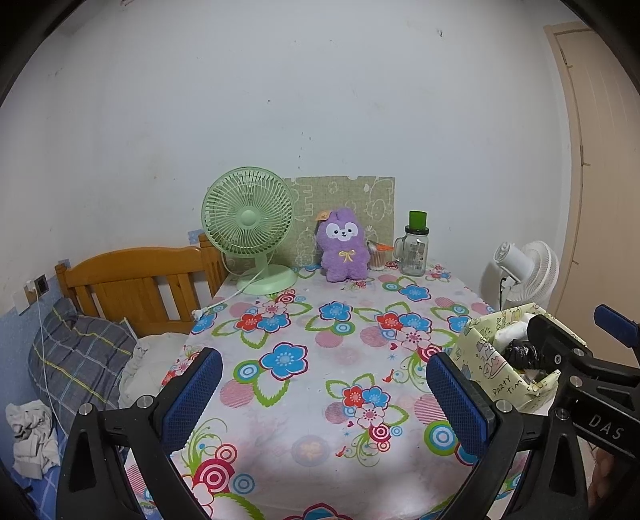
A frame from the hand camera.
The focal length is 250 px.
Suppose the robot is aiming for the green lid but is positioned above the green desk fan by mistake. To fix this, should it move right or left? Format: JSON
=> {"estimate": "right"}
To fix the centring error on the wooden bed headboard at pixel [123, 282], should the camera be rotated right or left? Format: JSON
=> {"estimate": "left"}
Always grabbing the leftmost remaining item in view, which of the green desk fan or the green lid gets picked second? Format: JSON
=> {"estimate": "the green lid"}
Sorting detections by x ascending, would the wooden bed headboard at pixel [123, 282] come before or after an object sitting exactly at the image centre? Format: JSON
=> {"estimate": "before"}
